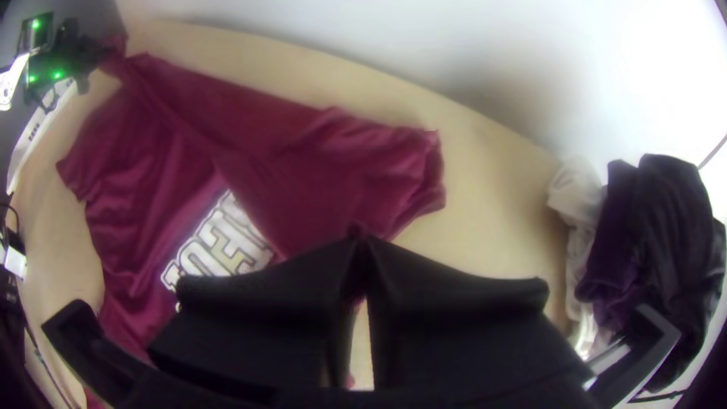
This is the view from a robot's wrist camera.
Prompt: The shirt @ (302, 151): more than 60 cm from the lens or not?
Response: No.

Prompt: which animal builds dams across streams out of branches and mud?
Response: a beaver

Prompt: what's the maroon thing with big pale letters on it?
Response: a shirt

Prompt: Say which is more distant from the camera: pixel (422, 10) or pixel (569, 222).
Response: Pixel (422, 10).

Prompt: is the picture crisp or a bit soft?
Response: a bit soft

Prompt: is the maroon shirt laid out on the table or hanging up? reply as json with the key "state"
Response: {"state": "laid out on the table"}

